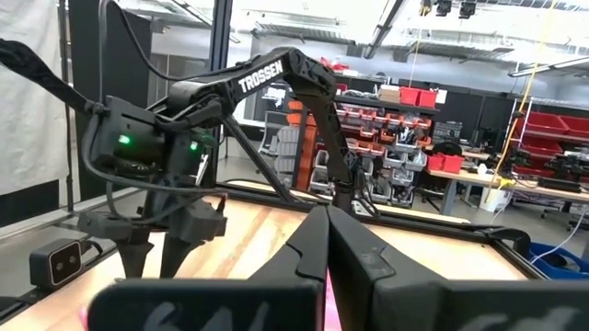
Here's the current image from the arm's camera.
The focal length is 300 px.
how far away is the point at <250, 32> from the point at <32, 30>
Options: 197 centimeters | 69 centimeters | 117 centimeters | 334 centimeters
334 centimeters
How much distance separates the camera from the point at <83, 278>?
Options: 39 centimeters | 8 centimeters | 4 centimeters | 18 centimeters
39 centimeters
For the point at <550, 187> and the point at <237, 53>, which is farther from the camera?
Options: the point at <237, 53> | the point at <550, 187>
the point at <237, 53>
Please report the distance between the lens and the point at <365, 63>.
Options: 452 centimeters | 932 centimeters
452 centimeters
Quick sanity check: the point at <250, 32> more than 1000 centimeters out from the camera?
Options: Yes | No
No
